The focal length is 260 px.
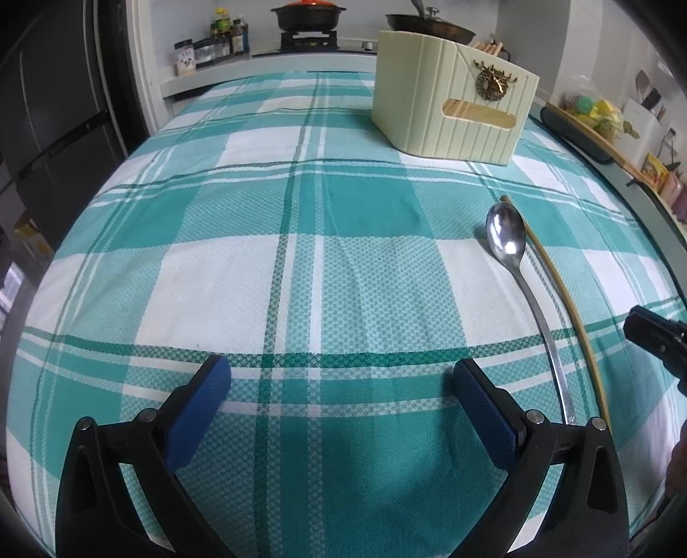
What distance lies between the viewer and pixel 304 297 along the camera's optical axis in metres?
0.131

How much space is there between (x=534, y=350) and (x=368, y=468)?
10.6 centimetres

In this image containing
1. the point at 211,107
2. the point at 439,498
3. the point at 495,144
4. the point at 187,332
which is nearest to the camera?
the point at 439,498

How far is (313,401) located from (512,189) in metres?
0.258

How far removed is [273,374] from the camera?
10.7 cm

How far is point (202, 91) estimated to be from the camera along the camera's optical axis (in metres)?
0.486

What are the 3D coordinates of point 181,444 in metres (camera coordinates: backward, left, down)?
(-0.060, 0.050, 0.050)

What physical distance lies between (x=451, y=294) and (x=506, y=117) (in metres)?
0.214

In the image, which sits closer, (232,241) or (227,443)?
(227,443)

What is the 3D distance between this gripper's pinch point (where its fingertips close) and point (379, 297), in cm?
3.4

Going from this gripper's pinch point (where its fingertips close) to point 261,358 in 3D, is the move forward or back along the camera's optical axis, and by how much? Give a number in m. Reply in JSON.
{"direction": "back", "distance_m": 0.019}

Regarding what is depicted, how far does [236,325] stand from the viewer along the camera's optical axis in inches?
4.73

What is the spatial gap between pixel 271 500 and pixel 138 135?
82.5 cm

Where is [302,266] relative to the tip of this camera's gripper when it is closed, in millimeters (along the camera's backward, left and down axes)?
(-12, 21, -44)

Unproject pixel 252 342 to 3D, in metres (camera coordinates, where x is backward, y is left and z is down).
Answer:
(-0.115, 0.041, 0.027)

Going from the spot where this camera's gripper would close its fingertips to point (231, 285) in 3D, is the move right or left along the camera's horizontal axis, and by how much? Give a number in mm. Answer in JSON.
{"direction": "left", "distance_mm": 58}

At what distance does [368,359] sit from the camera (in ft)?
0.371

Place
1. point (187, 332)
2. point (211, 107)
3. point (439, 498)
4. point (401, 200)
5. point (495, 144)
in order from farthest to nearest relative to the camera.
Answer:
point (211, 107)
point (495, 144)
point (401, 200)
point (187, 332)
point (439, 498)

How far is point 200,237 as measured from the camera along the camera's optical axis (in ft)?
0.508

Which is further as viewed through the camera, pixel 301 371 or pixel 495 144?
pixel 495 144

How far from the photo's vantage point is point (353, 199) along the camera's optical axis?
180 mm

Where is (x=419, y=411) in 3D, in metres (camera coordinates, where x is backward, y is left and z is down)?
(-0.100, -0.033, 0.054)

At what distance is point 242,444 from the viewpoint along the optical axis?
88 mm

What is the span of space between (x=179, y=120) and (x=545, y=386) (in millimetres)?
548

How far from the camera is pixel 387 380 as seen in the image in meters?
0.108

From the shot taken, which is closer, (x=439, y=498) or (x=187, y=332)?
(x=439, y=498)
